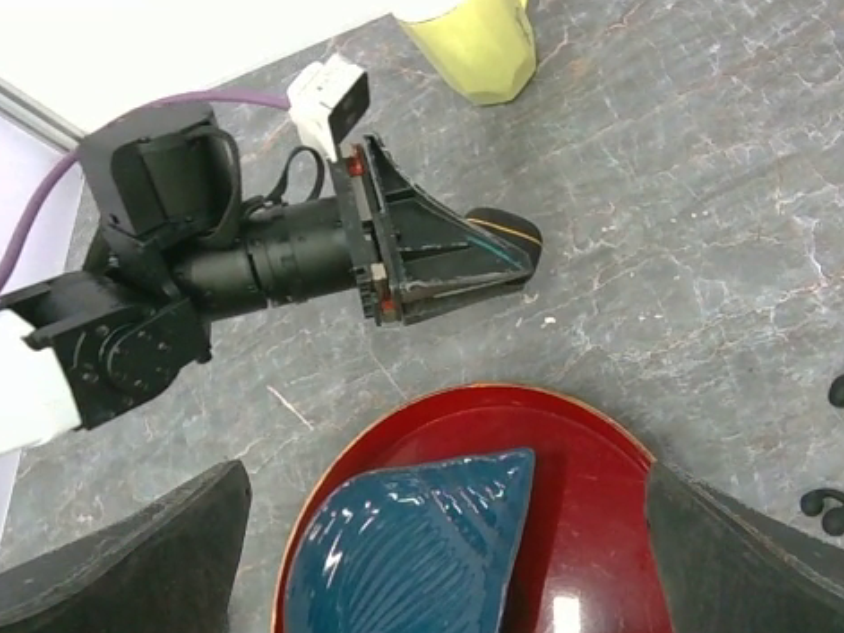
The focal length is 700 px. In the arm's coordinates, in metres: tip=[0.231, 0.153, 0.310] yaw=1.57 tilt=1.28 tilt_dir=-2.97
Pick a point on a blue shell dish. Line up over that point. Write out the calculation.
Blue shell dish: pixel (407, 554)
Going straight down, the gripper lands at: (705, 583)
Error right in the picture ≈ -0.179 m
Error up in the picture ≈ 0.025 m
Picture right, in the arm's axes = (cos(yaw), sin(yaw)) = (cos(1.57), sin(1.57)) = (0.001, 1.000)
Picture up, in the arm's axes = (-sin(yaw), cos(yaw)) = (-1.000, 0.001)
Move = error right × picture right + error up × picture up = -0.179 × (0.001, 1.000) + 0.025 × (-1.000, 0.001) = (-0.025, -0.179) m
New position = tip + move = (0.231, 0.153) + (-0.025, -0.179) = (0.206, -0.026) m
Length of the move = √((-0.025)² + (-0.179)²) = 0.181 m
Lined up to begin with (within 0.02 m)? 0.181 ≥ 0.02, so no
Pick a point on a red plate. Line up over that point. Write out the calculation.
Red plate: pixel (586, 581)
Going straight down, the gripper lands at: (705, 583)
Error right in the picture ≈ -0.068 m
Error up in the picture ≈ 0.004 m
Picture right, in the arm's axes = (cos(yaw), sin(yaw)) = (cos(1.57), sin(1.57)) = (0.001, 1.000)
Picture up, in the arm's axes = (-sin(yaw), cos(yaw)) = (-1.000, 0.001)
Move = error right × picture right + error up × picture up = -0.068 × (0.001, 1.000) + 0.004 × (-1.000, 0.001) = (-0.004, -0.068) m
New position = tip + move = (0.231, 0.153) + (-0.004, -0.068) = (0.227, 0.085) m
Length of the move = √((-0.004)² + (-0.068)²) = 0.068 m
Lined up to begin with (within 0.02 m)? 0.068 ≥ 0.02, so no
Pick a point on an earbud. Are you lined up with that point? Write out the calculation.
Earbud: pixel (841, 519)
Going straight down, the gripper lands at: (705, 583)
Error right in the picture ≈ 0.074 m
Error up in the picture ≈ 0.028 m
Picture right, in the arm's axes = (cos(yaw), sin(yaw)) = (cos(1.57), sin(1.57)) = (0.001, 1.000)
Picture up, in the arm's axes = (-sin(yaw), cos(yaw)) = (-1.000, 0.001)
Move = error right × picture right + error up × picture up = 0.074 × (0.001, 1.000) + 0.028 × (-1.000, 0.001) = (-0.028, 0.074) m
New position = tip + move = (0.231, 0.153) + (-0.028, 0.074) = (0.203, 0.227) m
Length of the move = √((-0.028)² + 0.074²) = 0.079 m
Lined up (within 0.02 m)? 0.079 ≥ 0.02, so no
